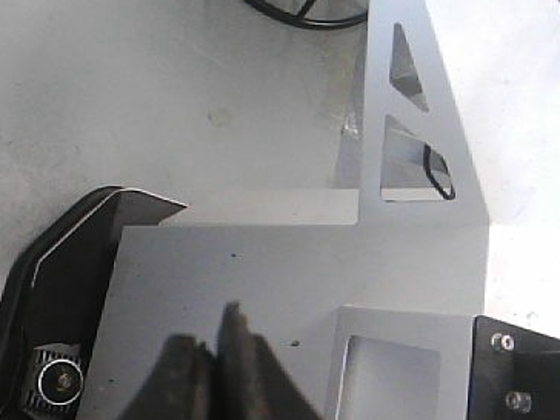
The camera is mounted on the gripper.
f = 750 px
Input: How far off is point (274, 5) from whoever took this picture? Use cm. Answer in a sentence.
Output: It's about 130.9 centimetres away.
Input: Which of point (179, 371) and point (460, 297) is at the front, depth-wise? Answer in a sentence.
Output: Point (179, 371) is nearer.
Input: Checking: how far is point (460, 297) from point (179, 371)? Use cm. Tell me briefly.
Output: ~41.0 centimetres
